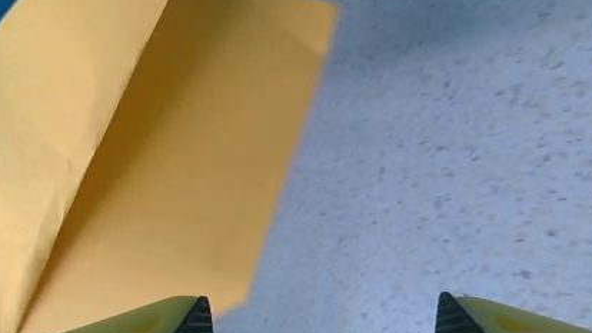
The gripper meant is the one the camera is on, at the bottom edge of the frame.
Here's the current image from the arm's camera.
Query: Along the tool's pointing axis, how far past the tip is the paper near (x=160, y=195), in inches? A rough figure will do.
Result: 3 inches
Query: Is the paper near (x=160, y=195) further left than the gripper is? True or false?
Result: true
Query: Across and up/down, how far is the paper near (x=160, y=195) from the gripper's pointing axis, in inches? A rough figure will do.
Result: left 2 inches and down 1 inch
